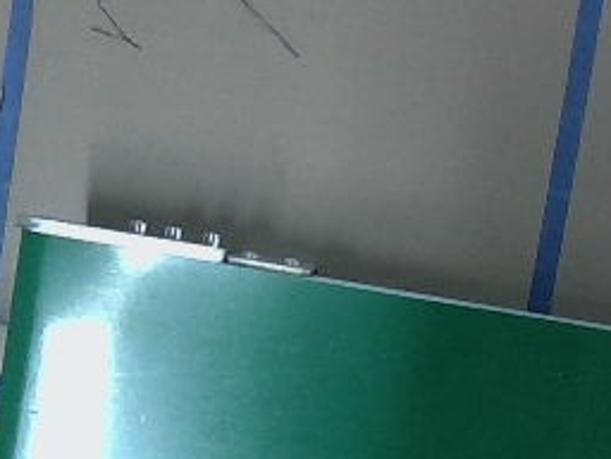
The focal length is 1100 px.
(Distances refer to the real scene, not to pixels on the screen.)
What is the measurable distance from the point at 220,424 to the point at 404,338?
0.08 meters

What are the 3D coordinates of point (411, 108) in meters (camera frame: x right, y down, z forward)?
(0.046, -0.052, 0.487)

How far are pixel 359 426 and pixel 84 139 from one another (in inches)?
7.13

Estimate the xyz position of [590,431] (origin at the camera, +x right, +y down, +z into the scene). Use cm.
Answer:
(10.7, 7.6, 41.2)

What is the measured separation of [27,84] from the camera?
0.49 m

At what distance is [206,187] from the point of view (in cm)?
48.9

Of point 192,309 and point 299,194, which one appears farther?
point 299,194

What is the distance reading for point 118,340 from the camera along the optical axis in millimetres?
418

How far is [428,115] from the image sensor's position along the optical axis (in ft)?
1.60

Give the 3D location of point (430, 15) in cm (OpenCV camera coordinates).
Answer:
(5.3, -9.1, 48.8)

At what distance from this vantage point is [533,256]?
1.589ft

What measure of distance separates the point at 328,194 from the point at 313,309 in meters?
0.09

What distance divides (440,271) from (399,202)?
0.04m

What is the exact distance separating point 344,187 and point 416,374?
106 millimetres

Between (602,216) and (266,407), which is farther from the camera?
(602,216)

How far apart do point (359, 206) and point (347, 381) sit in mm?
98

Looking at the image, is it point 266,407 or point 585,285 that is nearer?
point 266,407

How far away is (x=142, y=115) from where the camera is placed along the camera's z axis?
0.49 metres

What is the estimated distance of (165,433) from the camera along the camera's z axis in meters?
0.42

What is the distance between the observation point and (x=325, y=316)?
1.365 feet

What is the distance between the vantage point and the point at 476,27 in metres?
0.49
